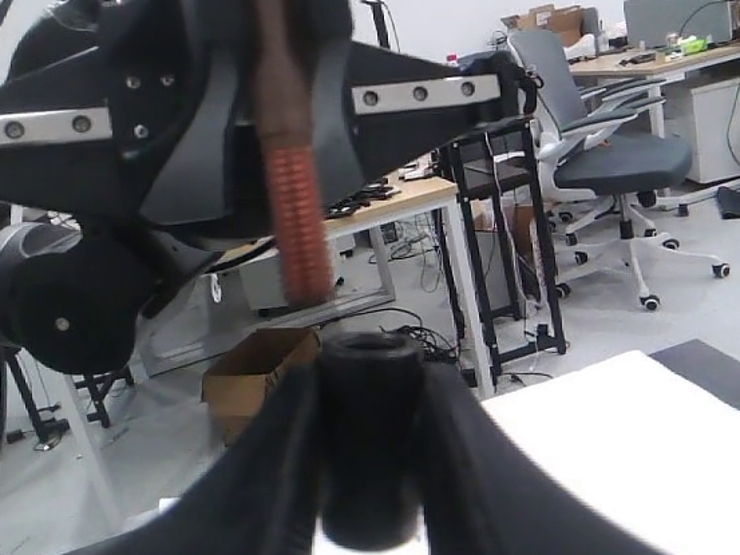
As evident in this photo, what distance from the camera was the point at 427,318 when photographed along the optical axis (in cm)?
280.2

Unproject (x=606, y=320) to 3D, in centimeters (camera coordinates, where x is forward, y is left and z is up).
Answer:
(245.3, -87.4, -15.6)

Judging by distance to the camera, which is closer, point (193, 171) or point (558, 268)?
point (193, 171)

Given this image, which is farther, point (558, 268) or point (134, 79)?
point (558, 268)

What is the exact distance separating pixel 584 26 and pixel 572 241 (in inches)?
74.56

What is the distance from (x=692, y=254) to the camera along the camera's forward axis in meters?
2.691

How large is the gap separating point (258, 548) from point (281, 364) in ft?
6.982

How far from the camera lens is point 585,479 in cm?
64.1

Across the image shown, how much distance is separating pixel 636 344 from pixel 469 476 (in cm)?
233.9

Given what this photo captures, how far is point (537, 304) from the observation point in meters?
2.588

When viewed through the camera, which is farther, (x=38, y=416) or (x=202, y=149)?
(x=38, y=416)

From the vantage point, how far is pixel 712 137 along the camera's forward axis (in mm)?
3351

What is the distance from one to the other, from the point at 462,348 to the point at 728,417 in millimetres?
1758

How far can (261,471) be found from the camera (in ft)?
0.275

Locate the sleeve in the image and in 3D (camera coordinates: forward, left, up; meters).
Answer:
[370, 447], at (0.108, 0.000, -0.027)

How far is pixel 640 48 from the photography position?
3681mm

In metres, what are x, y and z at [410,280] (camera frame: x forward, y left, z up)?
(3.303, -0.202, -0.013)

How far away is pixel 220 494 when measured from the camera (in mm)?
79
